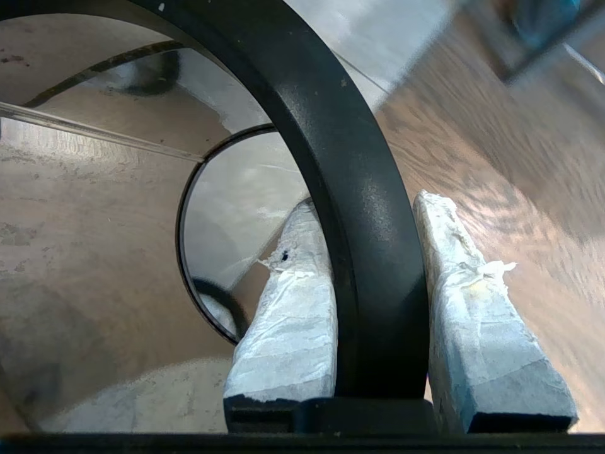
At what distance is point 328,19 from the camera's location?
79.4cm

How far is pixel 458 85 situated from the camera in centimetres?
81.1

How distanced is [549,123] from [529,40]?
182 mm

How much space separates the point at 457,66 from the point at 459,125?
0.414 feet

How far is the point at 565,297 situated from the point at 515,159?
29.1 centimetres

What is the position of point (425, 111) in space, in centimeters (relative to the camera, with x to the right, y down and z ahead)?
(24.8, -23.0, 79.7)

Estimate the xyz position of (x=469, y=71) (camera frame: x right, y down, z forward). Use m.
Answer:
(0.344, -0.319, 0.807)

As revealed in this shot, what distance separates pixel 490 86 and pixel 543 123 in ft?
0.431

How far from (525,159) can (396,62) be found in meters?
0.326

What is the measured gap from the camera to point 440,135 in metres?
0.793

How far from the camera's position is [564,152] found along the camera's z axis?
2.556ft

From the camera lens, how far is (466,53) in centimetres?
81.2

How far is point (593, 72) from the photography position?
2.574 ft

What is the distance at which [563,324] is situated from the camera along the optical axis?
74.7 centimetres

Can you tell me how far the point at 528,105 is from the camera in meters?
0.788

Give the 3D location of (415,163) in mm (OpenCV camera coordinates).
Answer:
(221, -123, 775)

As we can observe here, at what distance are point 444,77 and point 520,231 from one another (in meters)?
0.346

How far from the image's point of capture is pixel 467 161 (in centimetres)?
78.6
